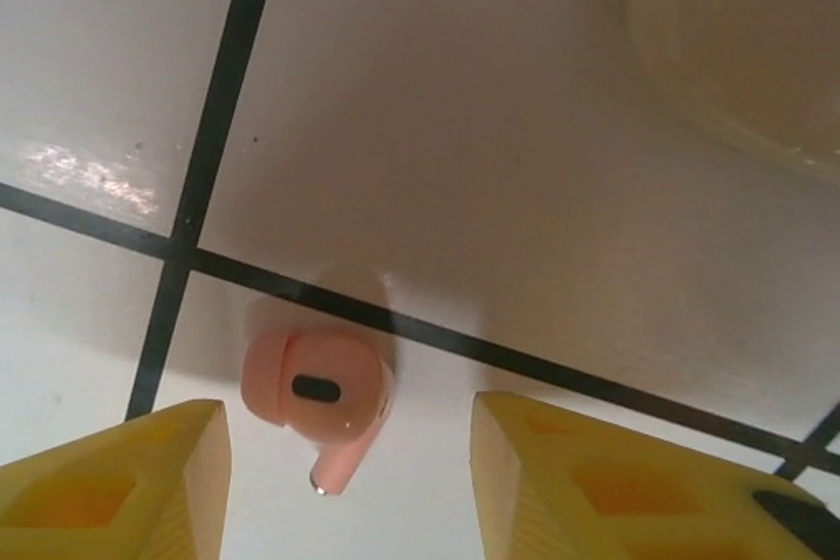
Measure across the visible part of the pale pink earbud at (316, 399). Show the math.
Real span ~ 1.6 cm
Edges: (286, 425), (374, 352)
Apparent span = sqrt((374 - 286)**2 + (425 - 352)**2) = 114 px
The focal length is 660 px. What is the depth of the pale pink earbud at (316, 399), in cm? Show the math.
Depth = focal length * real span / apparent span = 660 * 1.6 / 114 = 9.3 cm
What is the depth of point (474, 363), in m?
0.097
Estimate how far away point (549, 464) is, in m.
0.068
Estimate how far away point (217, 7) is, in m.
0.077
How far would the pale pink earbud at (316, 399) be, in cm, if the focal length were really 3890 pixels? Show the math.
Depth = focal length * real span / apparent span = 3890 * 1.6 / 114 = 54.6 cm
